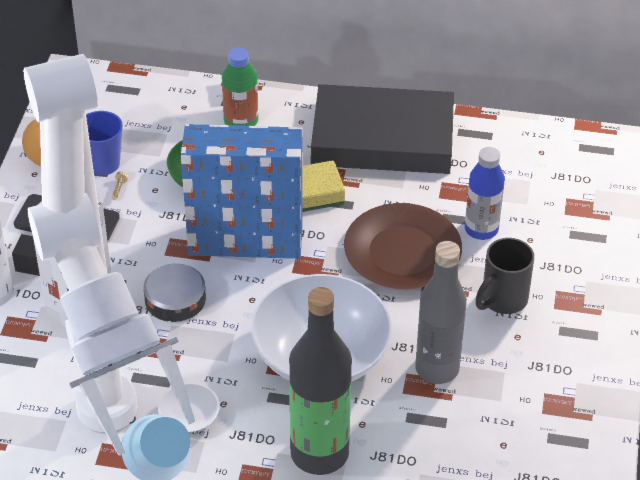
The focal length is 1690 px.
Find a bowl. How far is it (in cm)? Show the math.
Position in the image: (351, 321)
Edges: (251, 325), (391, 329)
Apparent size = sqrt((391 - 251)**2 + (329 - 325)**2) = 140 px
Actual size ~ 18.7 cm
Depth = focal length * actual size / apparent size = 1690 * 18.7 / 140 = 225.7 cm
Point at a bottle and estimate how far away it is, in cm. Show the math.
Position in the image: (320, 391)
Edges: (289, 381), (350, 381)
Apparent size = 350 - 289 = 61 px
Actual size ~ 7.4 cm
Depth = focal length * actual size / apparent size = 1690 * 7.4 / 61 = 205.0 cm
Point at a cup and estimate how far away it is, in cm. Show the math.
Position in the image: (105, 141)
Edges: (103, 111), (110, 172)
Apparent size = sqrt((110 - 103)**2 + (172 - 111)**2) = 61 px
Actual size ~ 9.2 cm
Depth = focal length * actual size / apparent size = 1690 * 9.2 / 61 = 254.9 cm
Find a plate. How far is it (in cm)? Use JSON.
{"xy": [398, 244], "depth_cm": 242.8}
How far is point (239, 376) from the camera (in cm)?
226.6
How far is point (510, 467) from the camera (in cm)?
216.7
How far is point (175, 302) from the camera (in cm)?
230.9
